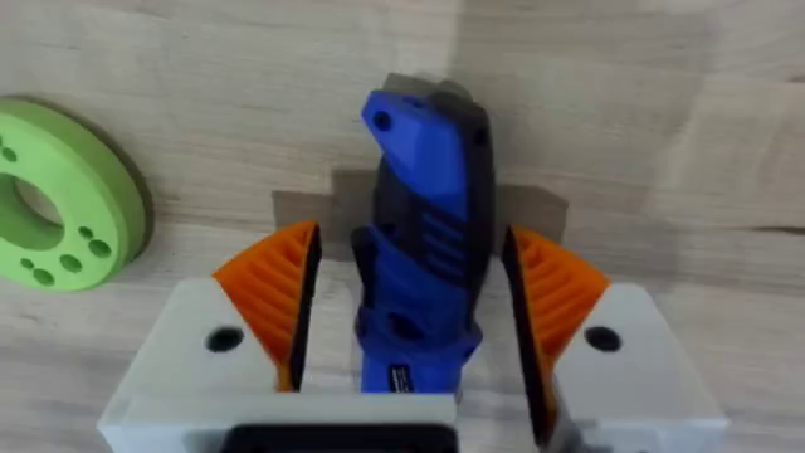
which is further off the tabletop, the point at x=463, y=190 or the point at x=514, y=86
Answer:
point at x=463, y=190
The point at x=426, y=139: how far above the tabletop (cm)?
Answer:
4.9
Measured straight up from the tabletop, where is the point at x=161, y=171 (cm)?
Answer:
0.0
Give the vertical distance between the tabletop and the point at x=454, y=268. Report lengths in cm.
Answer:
4.8
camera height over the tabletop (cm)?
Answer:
18.7
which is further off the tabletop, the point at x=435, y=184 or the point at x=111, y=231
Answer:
point at x=435, y=184
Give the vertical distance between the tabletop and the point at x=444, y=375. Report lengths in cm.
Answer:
4.5
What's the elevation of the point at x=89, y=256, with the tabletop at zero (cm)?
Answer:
2.1
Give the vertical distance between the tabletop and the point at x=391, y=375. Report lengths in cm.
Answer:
5.1
